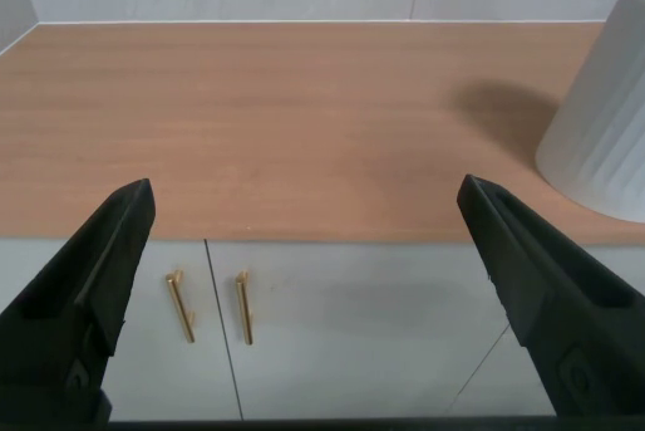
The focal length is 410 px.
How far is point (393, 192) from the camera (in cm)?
45.9
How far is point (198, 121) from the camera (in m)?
0.57
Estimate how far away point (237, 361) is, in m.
0.71
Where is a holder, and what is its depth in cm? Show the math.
Location: (619, 118)
Edge pixels: (608, 15), (608, 215)
Span in the image = 215 − 15 = 200 px
True span ≈ 19.8 cm
Depth = focal length × true span ÷ span in the image = 410 × 19.8 ÷ 200 = 40.6 cm
